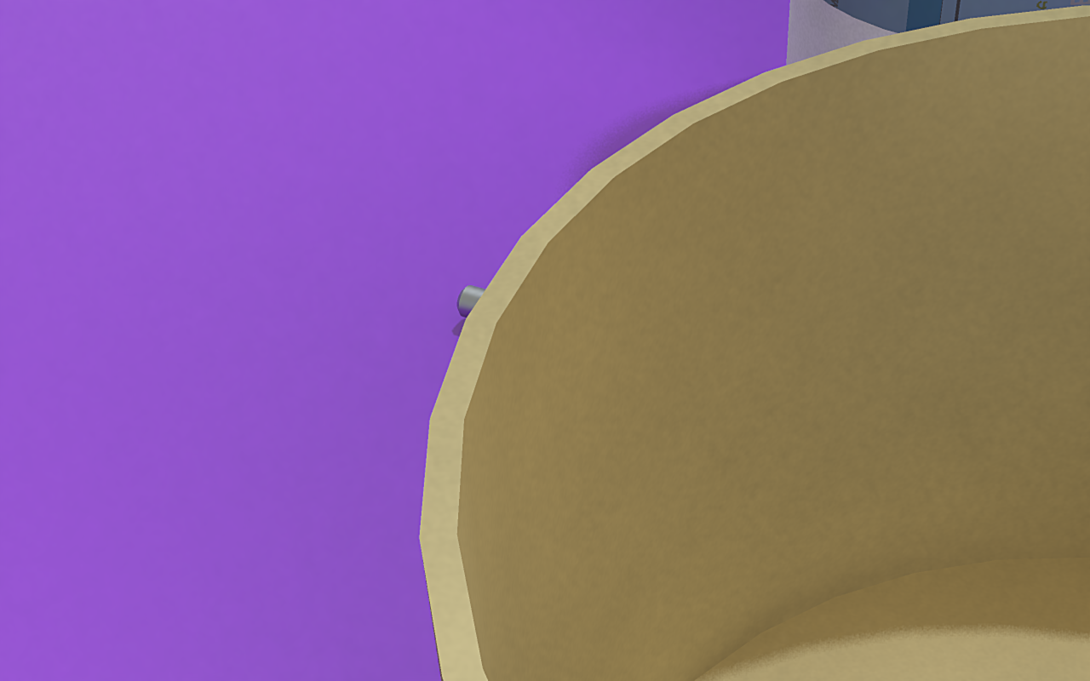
Find the distance between the spot at (1016, 18) and the camera. Answer in centimeters. Number only.
Answer:
19.7
Compared with the spot at (546, 414), is the spot at (643, 495) farther from the camera? (Y/N)
Answer:
Y
Measure the straight-line distance from the spot at (1016, 18) to the spot at (947, 549). Answer in centimeters. Number only.
Answer:
8.7
What's the depth to the spot at (95, 200) in centimeters? Number only.
Answer:
35.3
Between the spot at (601, 339) and the spot at (947, 549), which is further from where the shot was taken?
Answer:
spot at (947, 549)
Tell me the distance between the camera and the spot at (718, 86). Answer in centimeters. Number only.
Answer:
38.5
